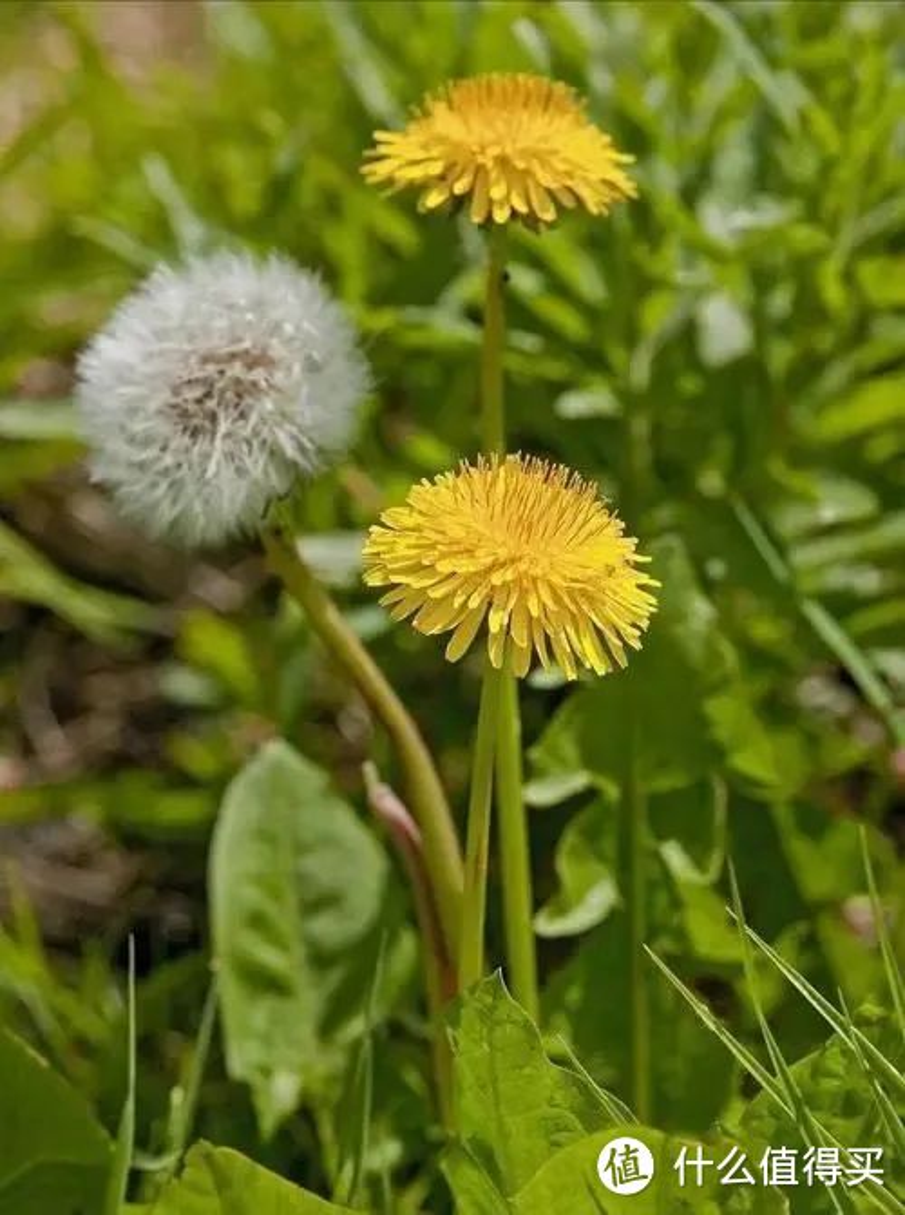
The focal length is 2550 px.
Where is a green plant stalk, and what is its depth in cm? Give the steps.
Pixel: (509, 683)
Endpoints: (493, 232), (531, 1014)
Size in the image = sqrt((531 - 493)**2 + (1014 - 232)**2) = 783 px
Actual size ~ 11.2 cm
Depth = focal length * actual size / size in the image = 2550 * 11.2 / 783 = 36.5 cm
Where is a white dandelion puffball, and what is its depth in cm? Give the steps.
Pixel: (218, 392)
Endpoints: (120, 507), (319, 283)
Size in the image = sqrt((319 - 120)**2 + (507 - 283)**2) = 300 px
Actual size ~ 4.4 cm
Depth = focal length * actual size / size in the image = 2550 * 4.4 / 300 = 37.4 cm
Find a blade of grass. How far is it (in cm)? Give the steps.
Pixel: (192, 1083)
Endpoints: (171, 1168), (216, 980)
Size in the image = sqrt((216 - 171)**2 + (1168 - 980)**2) = 193 px
Actual size ~ 2.8 cm
Depth = focal length * actual size / size in the image = 2550 * 2.8 / 193 = 37.0 cm
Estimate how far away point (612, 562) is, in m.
0.316
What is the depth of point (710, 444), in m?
0.474
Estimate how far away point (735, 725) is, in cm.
40.9
